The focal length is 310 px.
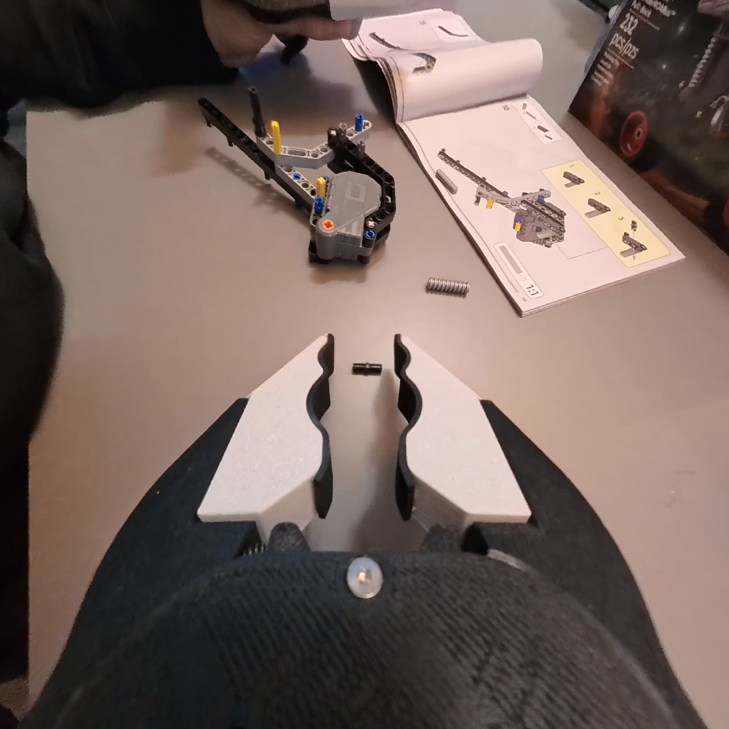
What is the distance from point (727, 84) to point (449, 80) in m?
0.171

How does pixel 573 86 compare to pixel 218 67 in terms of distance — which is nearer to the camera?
pixel 218 67

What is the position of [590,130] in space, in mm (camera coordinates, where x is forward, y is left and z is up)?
(259, -192, 198)

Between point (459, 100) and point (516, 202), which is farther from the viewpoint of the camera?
point (459, 100)

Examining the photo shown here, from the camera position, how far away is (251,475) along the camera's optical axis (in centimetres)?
7.0

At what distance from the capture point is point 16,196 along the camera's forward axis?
206mm

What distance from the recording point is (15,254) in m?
0.175

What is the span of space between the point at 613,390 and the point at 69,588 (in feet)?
0.911

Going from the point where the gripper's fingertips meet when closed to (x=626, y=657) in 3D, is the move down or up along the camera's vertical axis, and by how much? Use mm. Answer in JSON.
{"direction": "down", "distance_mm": 57}

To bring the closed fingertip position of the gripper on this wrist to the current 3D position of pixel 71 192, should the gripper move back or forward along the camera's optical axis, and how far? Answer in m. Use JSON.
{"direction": "forward", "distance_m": 0.069}

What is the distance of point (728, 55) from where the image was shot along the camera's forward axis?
177 mm

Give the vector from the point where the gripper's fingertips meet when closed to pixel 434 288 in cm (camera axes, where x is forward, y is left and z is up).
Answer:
(3.7, -4.4, 3.3)

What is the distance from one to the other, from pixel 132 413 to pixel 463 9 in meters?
0.513

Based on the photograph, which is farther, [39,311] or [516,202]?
[516,202]

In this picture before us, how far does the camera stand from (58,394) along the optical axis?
0.163 metres

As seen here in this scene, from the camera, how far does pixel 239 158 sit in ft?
0.785

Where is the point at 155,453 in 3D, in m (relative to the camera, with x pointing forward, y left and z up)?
(0.152, 0.104, -0.044)

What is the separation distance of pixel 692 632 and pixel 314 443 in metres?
0.181

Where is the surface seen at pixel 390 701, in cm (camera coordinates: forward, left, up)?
(3.8, -0.3, -4.2)

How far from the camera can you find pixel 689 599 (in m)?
0.131

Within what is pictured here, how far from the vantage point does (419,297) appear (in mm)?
191

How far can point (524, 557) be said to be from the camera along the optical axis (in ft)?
0.183

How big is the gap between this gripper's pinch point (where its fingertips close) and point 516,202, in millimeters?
166

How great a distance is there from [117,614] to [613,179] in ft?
1.143

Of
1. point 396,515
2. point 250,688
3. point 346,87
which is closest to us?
point 250,688

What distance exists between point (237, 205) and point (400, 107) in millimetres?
153

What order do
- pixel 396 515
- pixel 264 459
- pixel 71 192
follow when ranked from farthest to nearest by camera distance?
1. pixel 71 192
2. pixel 396 515
3. pixel 264 459
